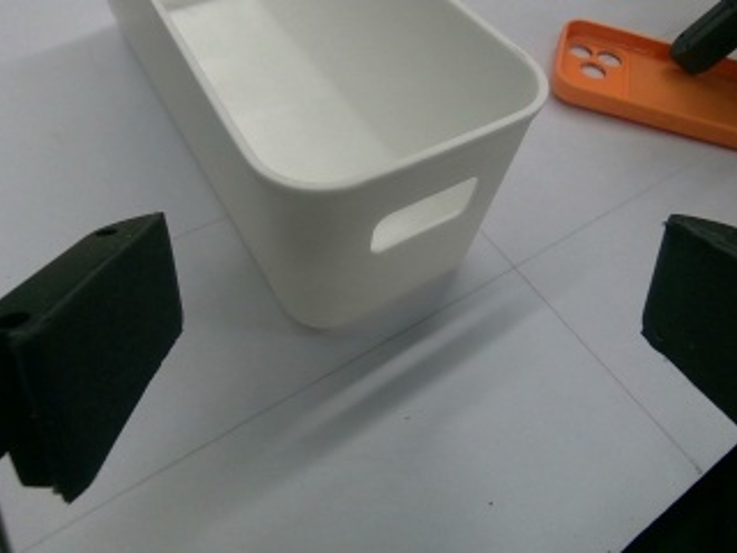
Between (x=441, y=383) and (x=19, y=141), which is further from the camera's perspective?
(x=19, y=141)

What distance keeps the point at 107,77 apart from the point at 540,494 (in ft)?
0.994

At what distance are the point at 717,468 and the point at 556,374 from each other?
6.6 cm

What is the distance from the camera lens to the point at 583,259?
0.231m

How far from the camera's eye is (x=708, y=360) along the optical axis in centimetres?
7.6

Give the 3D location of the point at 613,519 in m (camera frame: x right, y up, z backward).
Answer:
(0.085, -0.084, -0.170)

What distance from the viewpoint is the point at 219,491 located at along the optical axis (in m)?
0.169

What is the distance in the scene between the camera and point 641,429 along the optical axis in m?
0.188

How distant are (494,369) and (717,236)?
13.1 centimetres

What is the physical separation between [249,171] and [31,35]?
27.1 centimetres

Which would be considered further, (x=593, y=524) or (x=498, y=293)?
(x=498, y=293)

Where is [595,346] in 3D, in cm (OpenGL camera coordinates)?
(9.5, -2.9, -20.7)

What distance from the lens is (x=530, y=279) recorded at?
223 millimetres

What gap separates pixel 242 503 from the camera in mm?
167

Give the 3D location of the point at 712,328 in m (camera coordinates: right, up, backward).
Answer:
(0.052, -0.008, -0.074)

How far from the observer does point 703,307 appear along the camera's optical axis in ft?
0.248

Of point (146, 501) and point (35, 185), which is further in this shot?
point (35, 185)

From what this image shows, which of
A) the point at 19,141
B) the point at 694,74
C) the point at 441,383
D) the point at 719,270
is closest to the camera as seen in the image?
the point at 719,270

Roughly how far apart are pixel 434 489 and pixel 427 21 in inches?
6.76

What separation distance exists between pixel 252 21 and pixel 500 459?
291mm

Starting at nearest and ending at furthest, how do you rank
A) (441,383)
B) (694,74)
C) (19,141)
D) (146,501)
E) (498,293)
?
1. (146,501)
2. (441,383)
3. (498,293)
4. (19,141)
5. (694,74)

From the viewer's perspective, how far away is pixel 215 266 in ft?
0.717

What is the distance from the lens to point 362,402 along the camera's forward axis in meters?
0.189
